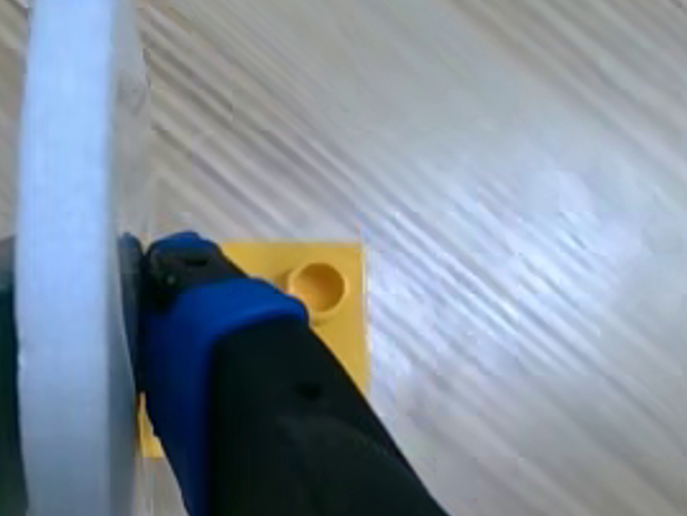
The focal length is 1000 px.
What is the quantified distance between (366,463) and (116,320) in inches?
1.22

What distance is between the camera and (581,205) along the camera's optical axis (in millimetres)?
249

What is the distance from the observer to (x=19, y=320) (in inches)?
3.53

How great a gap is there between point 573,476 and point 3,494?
0.15 meters

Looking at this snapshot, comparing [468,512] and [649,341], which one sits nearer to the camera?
[468,512]

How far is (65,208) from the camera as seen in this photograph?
0.09 meters

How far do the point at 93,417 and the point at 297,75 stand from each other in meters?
0.16

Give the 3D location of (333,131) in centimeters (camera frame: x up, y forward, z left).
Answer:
(3.0, 23.6, 0.3)

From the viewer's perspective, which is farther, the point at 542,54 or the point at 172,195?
the point at 542,54

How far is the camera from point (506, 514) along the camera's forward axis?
0.23m

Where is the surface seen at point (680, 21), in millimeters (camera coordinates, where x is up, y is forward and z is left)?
(61, 270, -86)

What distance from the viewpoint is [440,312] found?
23.3 centimetres

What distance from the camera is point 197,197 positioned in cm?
22.4

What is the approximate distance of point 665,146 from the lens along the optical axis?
260mm

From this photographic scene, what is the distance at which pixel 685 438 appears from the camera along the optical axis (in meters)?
0.24

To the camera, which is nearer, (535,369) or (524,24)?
(535,369)

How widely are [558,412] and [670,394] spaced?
0.03 metres

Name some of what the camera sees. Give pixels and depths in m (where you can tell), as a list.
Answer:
- yellow brick (307, 295)
- white disc (75, 151): 0.092 m
